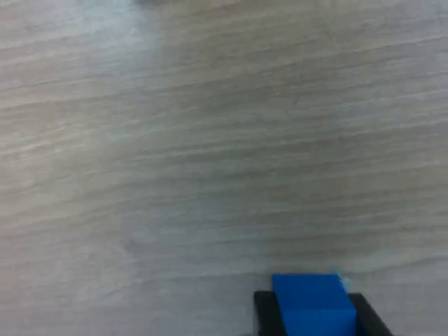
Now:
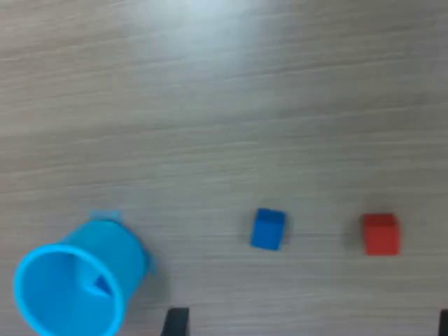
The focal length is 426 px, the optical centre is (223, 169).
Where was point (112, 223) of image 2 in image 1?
out of view
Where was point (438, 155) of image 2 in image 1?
out of view
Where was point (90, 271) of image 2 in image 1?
out of view
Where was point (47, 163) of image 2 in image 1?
out of view
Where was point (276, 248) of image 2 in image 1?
out of view
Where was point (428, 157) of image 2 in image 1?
out of view
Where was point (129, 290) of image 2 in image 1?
out of view
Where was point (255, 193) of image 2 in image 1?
out of view
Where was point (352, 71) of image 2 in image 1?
out of view
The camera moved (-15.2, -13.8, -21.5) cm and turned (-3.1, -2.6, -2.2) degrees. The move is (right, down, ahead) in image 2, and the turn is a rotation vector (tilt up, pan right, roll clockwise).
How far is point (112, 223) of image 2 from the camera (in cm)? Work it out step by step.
In image 1: out of view, so can't triangulate
Depth by eye ≈ 41.0 cm
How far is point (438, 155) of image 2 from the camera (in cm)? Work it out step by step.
In image 1: out of view, so can't triangulate
Depth by eye ≈ 34.1 cm
